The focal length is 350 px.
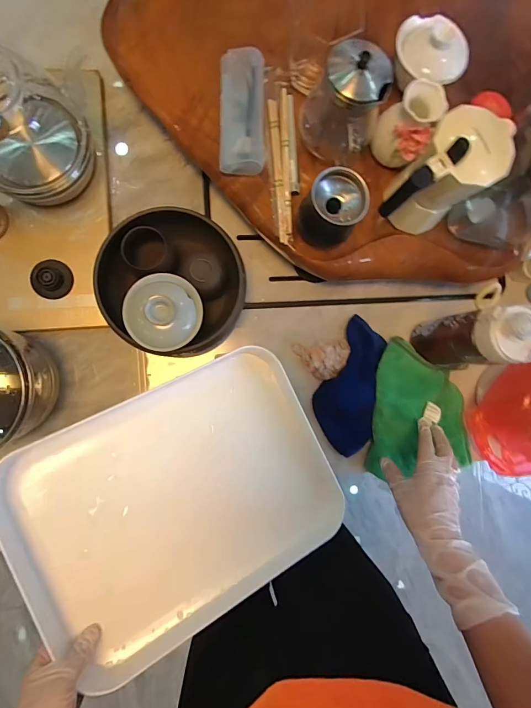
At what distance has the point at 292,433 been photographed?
0.44m

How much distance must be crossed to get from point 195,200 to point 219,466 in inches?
15.03

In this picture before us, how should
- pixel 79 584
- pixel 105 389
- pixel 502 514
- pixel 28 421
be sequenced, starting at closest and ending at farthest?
pixel 79 584 < pixel 28 421 < pixel 105 389 < pixel 502 514

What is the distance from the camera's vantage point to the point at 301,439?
0.44 m

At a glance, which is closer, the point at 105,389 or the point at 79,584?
the point at 79,584

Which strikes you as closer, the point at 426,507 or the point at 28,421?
the point at 426,507

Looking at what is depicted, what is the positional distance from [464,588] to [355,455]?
0.744 feet

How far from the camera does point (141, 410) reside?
0.43m

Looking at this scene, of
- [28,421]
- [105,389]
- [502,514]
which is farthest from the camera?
[502,514]

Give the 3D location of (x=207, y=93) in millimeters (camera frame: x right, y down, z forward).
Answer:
(-76, -342, 462)

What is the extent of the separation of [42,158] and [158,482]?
0.45 m

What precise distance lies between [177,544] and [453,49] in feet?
2.31

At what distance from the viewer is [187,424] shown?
44.2 centimetres

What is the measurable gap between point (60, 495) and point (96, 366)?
18.7 centimetres

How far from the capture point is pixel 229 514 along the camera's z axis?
43.6cm

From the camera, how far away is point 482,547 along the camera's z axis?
3.736ft

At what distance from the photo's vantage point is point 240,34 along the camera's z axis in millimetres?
459

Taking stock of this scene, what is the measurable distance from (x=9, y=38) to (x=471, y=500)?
1530 mm

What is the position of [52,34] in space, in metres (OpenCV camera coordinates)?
(-0.294, -0.442, 0.488)

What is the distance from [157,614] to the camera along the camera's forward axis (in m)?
0.39

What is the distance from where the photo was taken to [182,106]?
1.498ft

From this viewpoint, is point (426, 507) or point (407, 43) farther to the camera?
point (407, 43)

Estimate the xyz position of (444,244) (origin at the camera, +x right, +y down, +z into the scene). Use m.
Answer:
(0.248, -0.152, 0.490)
